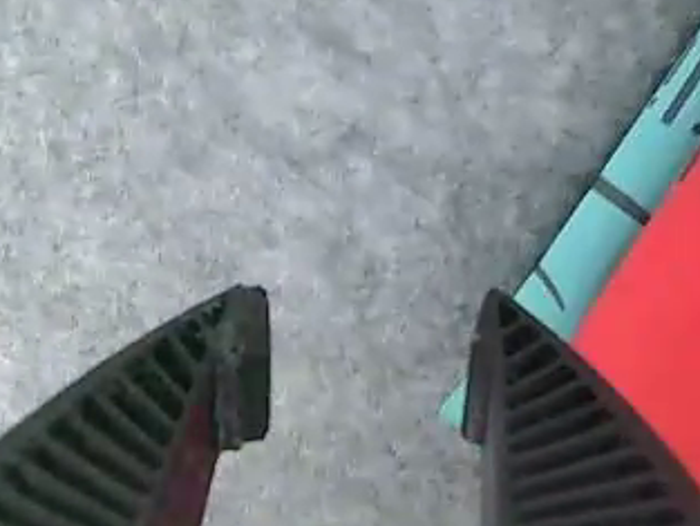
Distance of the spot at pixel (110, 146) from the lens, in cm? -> Estimated at 23.7 cm.
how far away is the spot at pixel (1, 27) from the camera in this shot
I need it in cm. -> Approximately 22.6 cm.
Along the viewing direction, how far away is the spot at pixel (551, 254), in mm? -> It's roughly 224 mm from the lens.
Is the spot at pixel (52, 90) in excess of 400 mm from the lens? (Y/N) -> N
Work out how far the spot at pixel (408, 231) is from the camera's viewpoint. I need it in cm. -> About 24.7 cm from the camera.
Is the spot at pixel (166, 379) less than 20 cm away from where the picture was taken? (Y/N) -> Y
